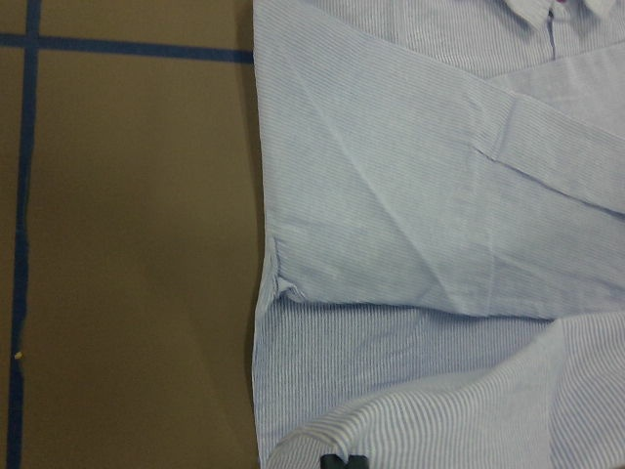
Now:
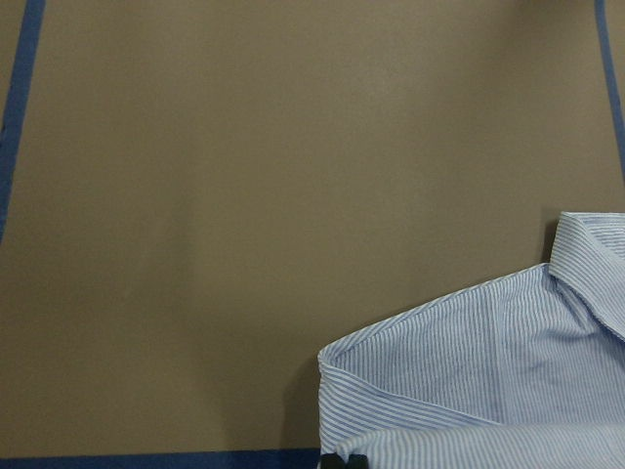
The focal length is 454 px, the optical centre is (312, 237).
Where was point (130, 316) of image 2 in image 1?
out of view
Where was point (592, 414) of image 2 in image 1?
[469, 51]
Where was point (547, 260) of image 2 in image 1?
out of view
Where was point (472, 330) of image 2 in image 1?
out of view
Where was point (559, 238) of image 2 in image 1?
out of view
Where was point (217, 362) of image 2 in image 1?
out of view
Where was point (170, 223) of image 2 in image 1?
out of view
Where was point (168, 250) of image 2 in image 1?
out of view
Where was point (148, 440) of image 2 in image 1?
[149, 37]
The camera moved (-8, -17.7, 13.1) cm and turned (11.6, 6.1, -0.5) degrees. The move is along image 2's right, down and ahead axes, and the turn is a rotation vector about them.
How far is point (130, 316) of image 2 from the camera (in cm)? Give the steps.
Same point in image 1: out of view, so can't triangulate
Estimated depth ≈ 22.6 cm
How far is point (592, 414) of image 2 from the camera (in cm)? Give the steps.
Same point in image 1: (469, 51)
Lens distortion: small
With the camera's turn undone = (469, 51) rotated by (-11.6, -6.1, 0.5) degrees = (410, 156)
Parallax in y = 156 - 414 = -258 px
Pixels from centre = 156 - 237 = -81 px
Depth = (focal length × move down - pixels from centre × move ahead) / parallax = (454 × (-17.7) - (-81) × 13.1) / (-258) = (-8035.8 - (-1061.1)) / (-258) = -6974.7 / (-258) = 27.0 cm
